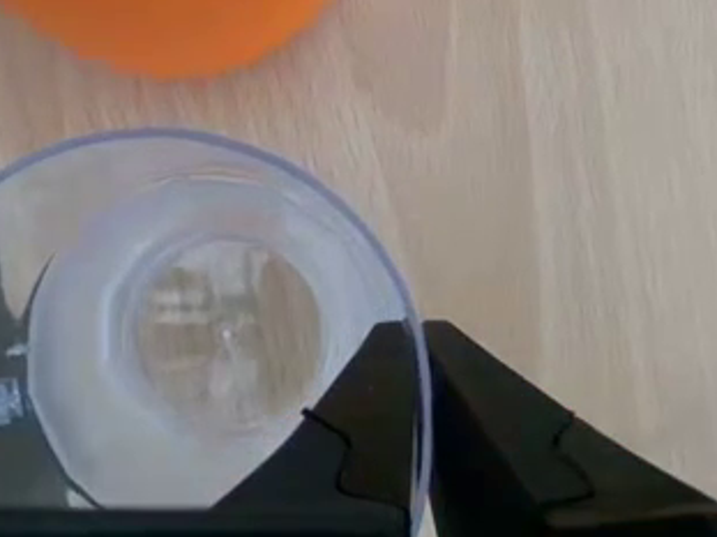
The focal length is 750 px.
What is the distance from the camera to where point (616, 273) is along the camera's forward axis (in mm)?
177

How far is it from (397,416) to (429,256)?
3.93 inches

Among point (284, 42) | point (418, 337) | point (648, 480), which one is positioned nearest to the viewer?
point (648, 480)

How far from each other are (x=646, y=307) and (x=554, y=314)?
0.023 metres

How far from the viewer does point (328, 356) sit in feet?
0.559

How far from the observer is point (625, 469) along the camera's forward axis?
0.215 ft

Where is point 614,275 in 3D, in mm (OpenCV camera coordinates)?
(60, 1, 177)

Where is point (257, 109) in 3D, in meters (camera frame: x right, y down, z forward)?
(-0.023, -0.036, 0.168)

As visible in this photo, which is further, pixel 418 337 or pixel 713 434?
pixel 713 434

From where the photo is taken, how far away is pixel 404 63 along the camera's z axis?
0.553ft

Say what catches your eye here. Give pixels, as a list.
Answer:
- small clear cup (155, 342)

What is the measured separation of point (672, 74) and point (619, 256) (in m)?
0.045

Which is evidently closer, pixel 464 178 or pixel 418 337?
pixel 418 337

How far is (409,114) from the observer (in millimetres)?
169

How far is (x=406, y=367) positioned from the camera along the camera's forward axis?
8.8 cm

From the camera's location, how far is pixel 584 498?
0.060 metres

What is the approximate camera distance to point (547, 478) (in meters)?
0.063

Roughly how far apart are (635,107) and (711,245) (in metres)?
0.038
